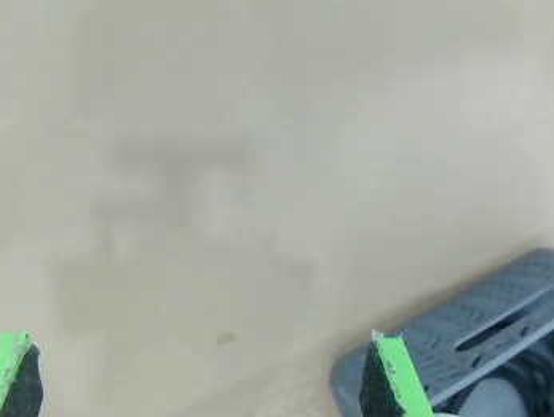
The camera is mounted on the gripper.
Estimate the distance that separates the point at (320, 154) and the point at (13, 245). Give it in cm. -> about 20.5 centimetres
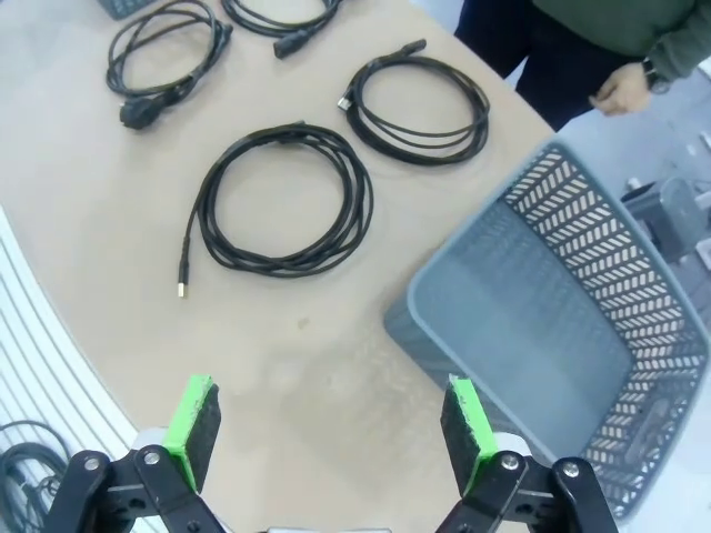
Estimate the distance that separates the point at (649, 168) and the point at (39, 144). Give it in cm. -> about 229.6 centimetres
